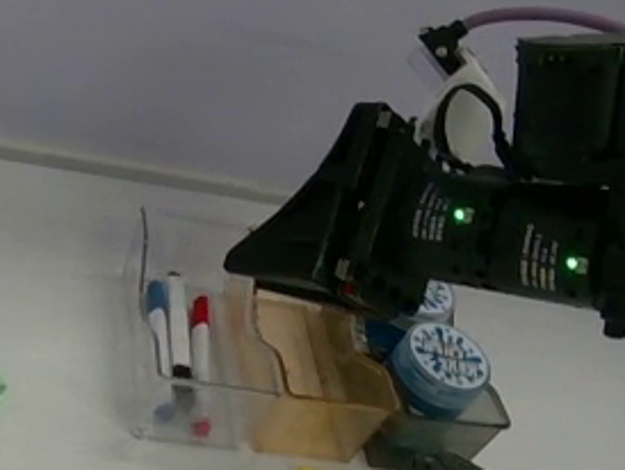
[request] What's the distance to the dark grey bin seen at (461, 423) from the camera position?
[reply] Approximately 594 mm
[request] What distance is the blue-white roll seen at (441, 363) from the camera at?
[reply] Approximately 606 mm
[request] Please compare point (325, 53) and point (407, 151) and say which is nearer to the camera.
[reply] Point (407, 151)
